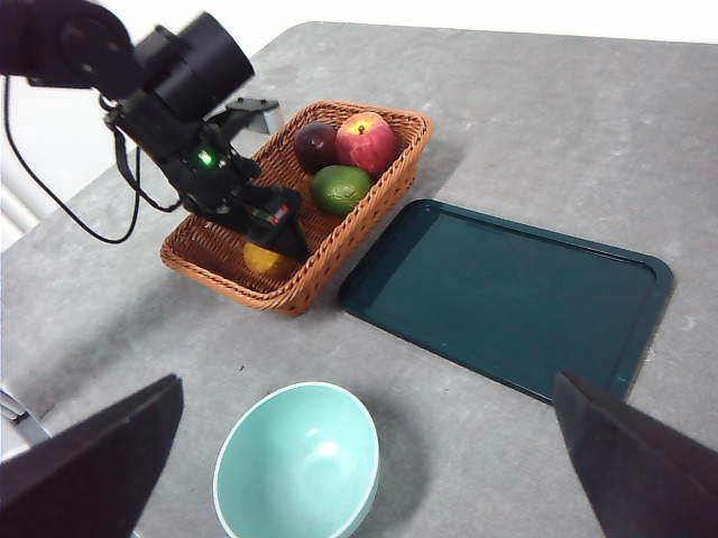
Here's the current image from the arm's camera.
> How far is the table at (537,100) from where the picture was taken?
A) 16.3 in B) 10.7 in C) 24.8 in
C
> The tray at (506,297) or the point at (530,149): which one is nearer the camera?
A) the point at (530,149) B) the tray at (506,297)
B
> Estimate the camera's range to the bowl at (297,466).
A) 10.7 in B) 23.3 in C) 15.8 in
C
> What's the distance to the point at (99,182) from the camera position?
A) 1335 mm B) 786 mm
B
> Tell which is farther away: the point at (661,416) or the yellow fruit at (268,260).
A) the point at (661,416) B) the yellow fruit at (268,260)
B
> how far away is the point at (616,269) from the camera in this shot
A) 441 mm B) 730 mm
A
